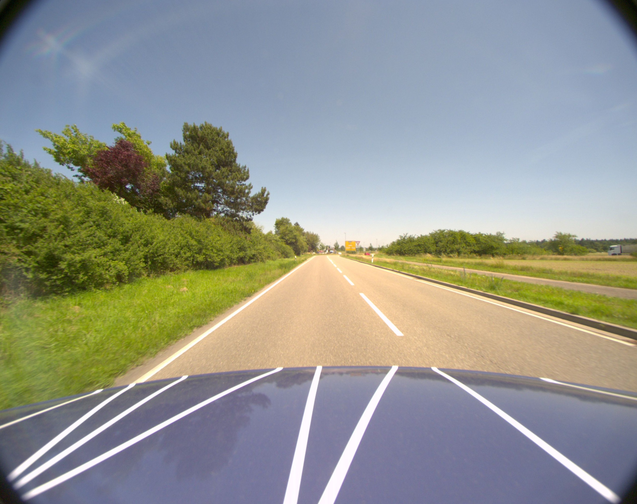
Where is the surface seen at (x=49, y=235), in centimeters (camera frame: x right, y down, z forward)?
(-693, -47, 573)

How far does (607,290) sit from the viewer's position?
894 cm

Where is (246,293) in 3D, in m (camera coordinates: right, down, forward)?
(-2.75, 1.46, 8.41)

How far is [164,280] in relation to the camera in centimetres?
966

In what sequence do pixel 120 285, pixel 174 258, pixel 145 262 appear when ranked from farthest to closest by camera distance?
pixel 174 258 → pixel 145 262 → pixel 120 285

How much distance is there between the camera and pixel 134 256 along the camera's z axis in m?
9.09

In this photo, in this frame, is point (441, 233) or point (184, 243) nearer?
point (184, 243)

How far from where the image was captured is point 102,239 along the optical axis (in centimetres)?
787

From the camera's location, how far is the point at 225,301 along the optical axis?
699 cm

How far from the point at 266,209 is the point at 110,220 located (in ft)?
52.2

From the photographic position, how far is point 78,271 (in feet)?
21.4

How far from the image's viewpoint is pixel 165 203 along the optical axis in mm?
18301

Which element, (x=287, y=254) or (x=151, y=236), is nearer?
(x=151, y=236)

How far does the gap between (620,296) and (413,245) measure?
62.6 metres

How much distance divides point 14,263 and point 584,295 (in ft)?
56.0

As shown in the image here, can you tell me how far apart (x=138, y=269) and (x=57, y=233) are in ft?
9.01

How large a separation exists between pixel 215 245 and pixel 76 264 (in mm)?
8617

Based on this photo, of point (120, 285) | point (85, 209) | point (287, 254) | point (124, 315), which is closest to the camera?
point (124, 315)

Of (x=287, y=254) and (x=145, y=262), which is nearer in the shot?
(x=145, y=262)

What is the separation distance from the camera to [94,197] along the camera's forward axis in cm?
1021

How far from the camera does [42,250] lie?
555cm

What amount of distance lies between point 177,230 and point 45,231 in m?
7.07

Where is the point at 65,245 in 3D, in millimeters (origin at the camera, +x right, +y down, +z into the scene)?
(-7693, -261, 6758)
